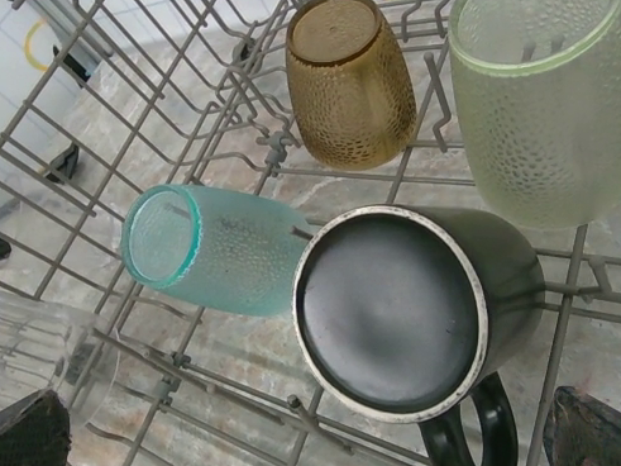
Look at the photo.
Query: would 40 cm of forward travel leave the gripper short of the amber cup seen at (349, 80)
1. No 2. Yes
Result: 1.
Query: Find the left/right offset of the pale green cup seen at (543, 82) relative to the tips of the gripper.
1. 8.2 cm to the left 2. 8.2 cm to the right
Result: 2.
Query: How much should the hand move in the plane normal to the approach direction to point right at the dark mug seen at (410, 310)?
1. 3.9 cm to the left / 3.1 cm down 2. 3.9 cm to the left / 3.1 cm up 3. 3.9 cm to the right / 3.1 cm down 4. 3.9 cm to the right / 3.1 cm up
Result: 3.
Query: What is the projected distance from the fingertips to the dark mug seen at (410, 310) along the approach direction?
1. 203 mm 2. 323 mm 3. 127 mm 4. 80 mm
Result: 4.
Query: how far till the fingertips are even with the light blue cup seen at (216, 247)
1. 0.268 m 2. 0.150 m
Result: 2.
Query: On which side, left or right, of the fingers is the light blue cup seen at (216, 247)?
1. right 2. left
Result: 2.
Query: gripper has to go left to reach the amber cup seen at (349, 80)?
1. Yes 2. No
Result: 2.
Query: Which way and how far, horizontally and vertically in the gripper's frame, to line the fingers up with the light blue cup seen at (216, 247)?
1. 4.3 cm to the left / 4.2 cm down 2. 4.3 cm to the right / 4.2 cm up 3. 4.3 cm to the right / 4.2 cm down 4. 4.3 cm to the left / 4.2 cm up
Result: 1.
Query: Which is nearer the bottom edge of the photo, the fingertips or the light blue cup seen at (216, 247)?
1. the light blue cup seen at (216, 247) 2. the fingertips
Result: 2.
